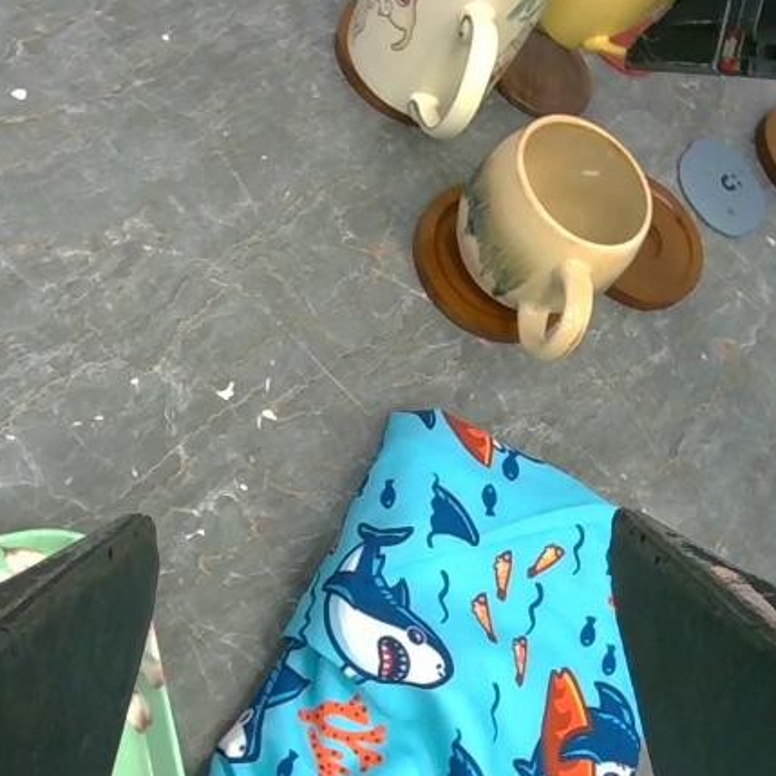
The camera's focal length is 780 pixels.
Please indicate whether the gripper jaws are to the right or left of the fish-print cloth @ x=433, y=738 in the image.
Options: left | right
left
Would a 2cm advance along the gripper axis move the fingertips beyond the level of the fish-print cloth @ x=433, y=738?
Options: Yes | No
No
